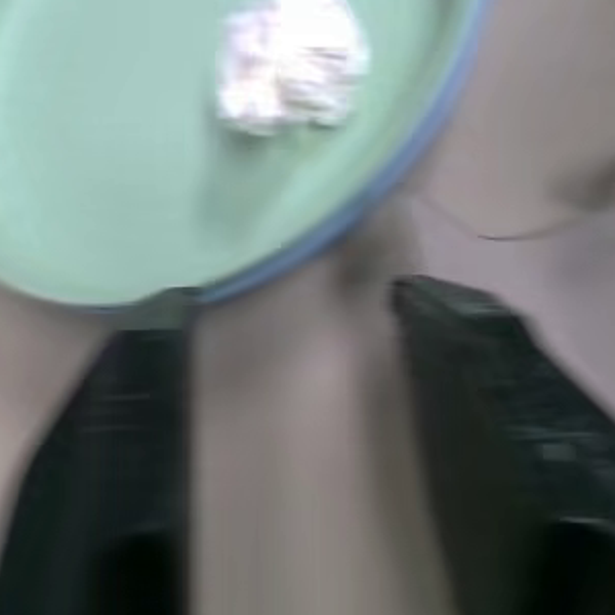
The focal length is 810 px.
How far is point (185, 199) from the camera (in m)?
0.242
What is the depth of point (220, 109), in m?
0.234
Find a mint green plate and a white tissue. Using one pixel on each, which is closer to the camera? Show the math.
Mint green plate: pixel (89, 183), depth ≈ 26.4 cm
White tissue: pixel (294, 62), depth ≈ 22.1 cm
Comparison: 22.1 < 26.4
Answer: white tissue
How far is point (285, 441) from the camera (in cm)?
20.6
